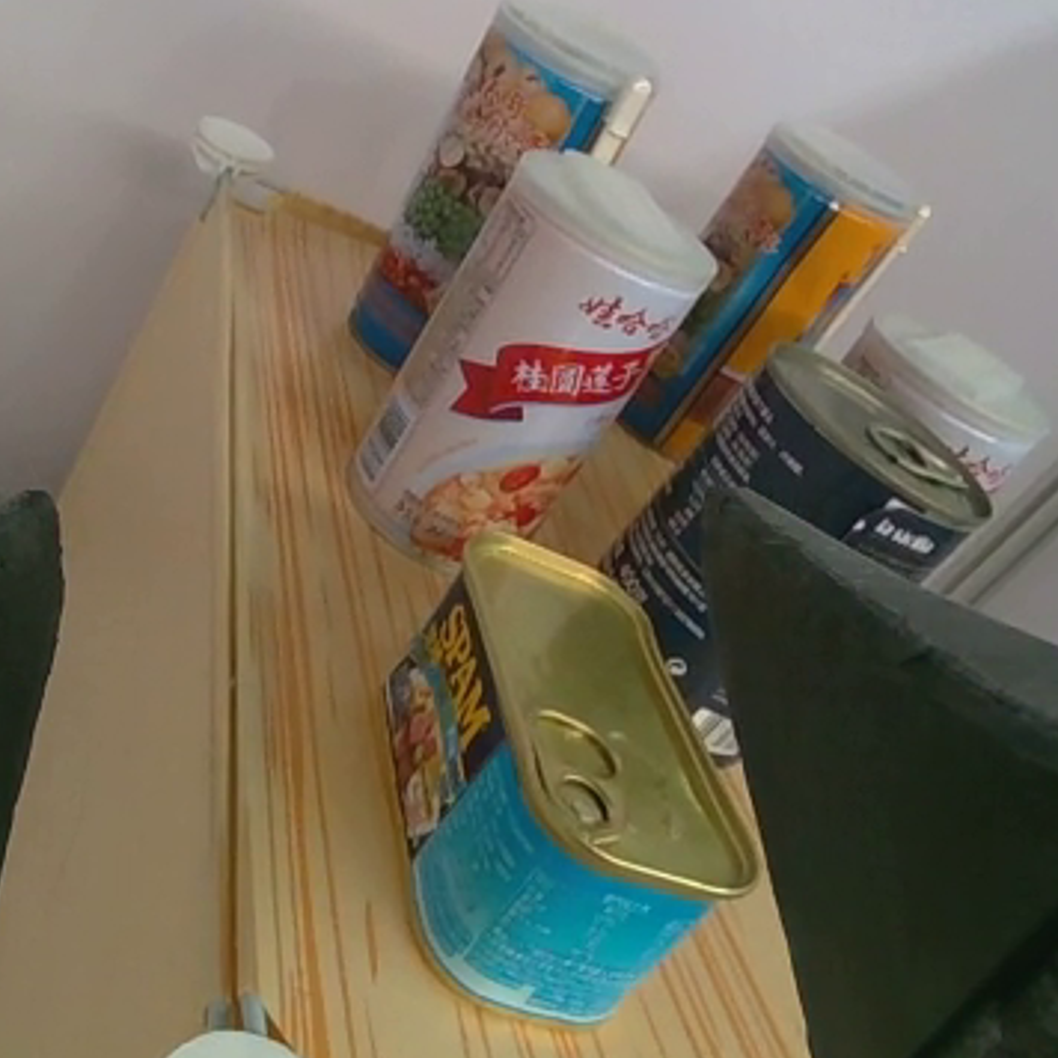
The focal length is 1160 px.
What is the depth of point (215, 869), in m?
0.23
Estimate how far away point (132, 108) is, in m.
0.61
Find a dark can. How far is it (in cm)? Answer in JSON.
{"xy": [812, 435], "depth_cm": 30.2}
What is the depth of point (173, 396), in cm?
42.2
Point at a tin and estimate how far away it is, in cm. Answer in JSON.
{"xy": [575, 830], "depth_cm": 21.3}
